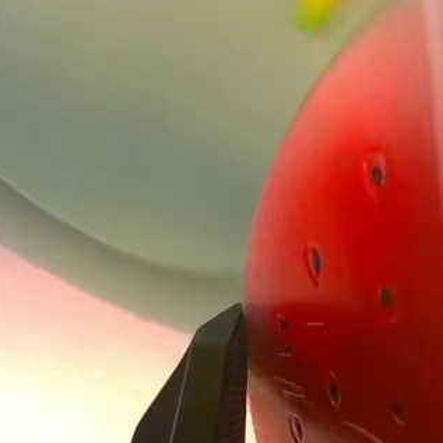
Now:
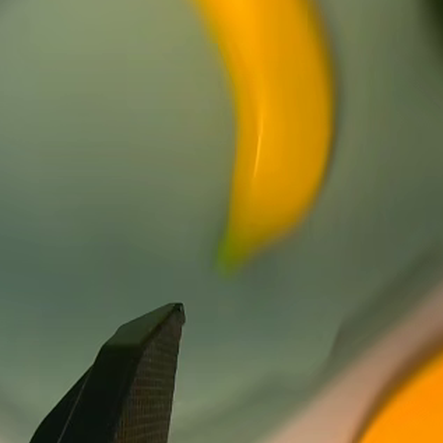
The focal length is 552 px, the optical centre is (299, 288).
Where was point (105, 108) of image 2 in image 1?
out of view
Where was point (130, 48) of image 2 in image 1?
out of view
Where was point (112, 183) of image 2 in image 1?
out of view
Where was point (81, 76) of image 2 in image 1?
out of view
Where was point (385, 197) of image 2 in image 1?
out of view
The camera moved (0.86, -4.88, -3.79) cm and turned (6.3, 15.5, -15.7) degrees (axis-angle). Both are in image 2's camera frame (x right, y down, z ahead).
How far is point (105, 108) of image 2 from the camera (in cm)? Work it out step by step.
Match in image 1: out of view, so can't triangulate
Depth ≈ 19.5 cm
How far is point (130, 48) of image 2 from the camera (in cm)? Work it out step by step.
Match in image 1: out of view, so can't triangulate
Depth ≈ 19.3 cm
